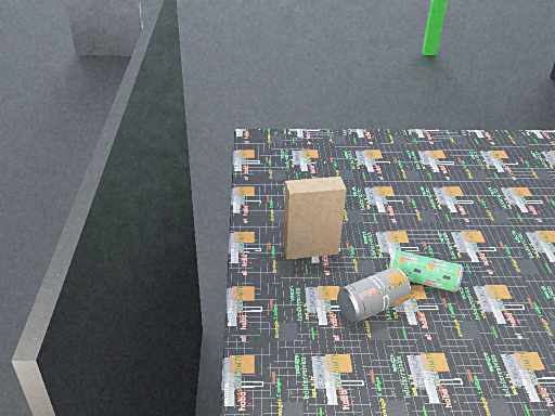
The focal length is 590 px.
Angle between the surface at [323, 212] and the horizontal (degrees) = 90
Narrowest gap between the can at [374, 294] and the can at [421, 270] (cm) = 1.1
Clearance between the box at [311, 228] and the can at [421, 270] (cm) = 10.5
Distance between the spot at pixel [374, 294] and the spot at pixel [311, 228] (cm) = 19.0
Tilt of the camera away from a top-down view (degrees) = 52
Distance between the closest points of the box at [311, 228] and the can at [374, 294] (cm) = 11.6
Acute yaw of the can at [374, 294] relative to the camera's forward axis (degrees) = 60
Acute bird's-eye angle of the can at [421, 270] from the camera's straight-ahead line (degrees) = 73
